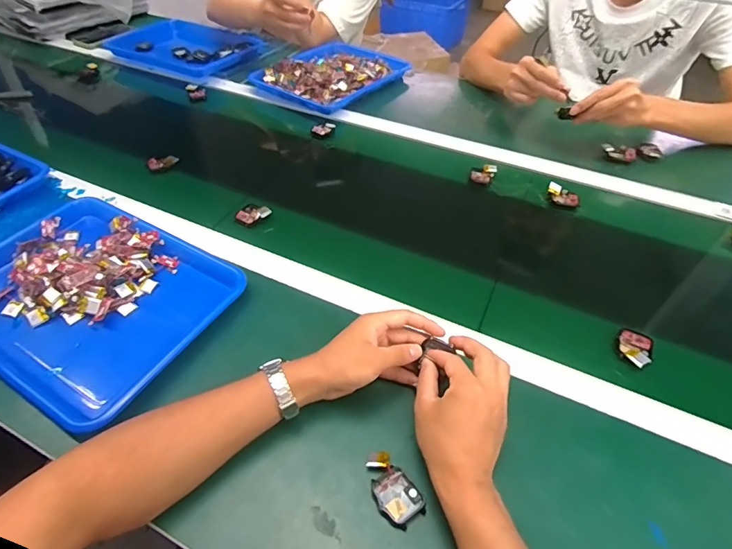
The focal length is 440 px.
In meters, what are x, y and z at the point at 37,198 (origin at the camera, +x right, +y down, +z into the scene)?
(-0.516, -0.119, 0.667)

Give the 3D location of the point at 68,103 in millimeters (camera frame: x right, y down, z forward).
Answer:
(-891, -511, 1276)

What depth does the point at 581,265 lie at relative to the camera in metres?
1.13

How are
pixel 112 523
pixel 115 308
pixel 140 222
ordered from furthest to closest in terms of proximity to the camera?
pixel 140 222 > pixel 115 308 > pixel 112 523

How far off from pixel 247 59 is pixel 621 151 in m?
0.82

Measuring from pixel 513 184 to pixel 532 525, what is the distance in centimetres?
67.9

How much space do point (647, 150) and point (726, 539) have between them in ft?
2.11

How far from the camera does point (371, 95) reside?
96.2 cm

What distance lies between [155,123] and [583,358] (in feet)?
5.60

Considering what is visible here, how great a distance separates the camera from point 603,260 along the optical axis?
109.9cm

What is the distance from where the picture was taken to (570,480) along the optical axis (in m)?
0.42

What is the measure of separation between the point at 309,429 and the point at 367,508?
3.57 inches

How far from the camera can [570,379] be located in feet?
1.64

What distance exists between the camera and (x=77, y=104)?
1256mm

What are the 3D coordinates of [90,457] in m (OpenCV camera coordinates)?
(-0.222, 0.147, 0.343)

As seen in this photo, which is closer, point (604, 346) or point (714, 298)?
point (604, 346)

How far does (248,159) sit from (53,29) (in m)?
0.91

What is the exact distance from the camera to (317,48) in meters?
1.07

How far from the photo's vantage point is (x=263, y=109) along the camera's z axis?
3.150 feet

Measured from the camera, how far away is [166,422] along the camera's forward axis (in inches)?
14.70

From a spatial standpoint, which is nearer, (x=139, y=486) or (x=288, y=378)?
(x=139, y=486)

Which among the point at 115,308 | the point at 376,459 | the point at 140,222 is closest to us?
the point at 376,459

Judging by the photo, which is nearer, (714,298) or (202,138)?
(714,298)
